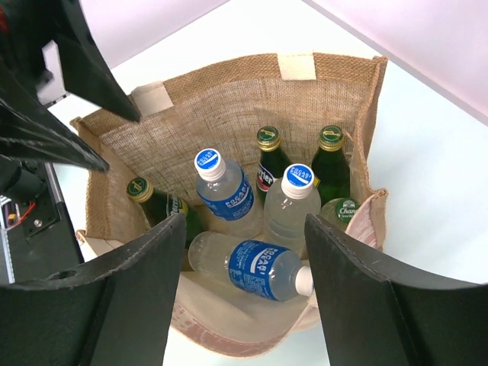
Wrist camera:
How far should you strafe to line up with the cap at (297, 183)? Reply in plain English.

The arm's lateral step to align the jaws with the cap at (297, 183) is 5.0 centimeters right.

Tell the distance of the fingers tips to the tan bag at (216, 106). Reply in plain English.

Measured at the fingertips, my distance to the tan bag at (216, 106) is 24.4 centimeters.

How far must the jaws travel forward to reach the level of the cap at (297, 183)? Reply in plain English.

The forward offset of the cap at (297, 183) from the gripper's fingertips along the tool axis is 10.1 centimeters.

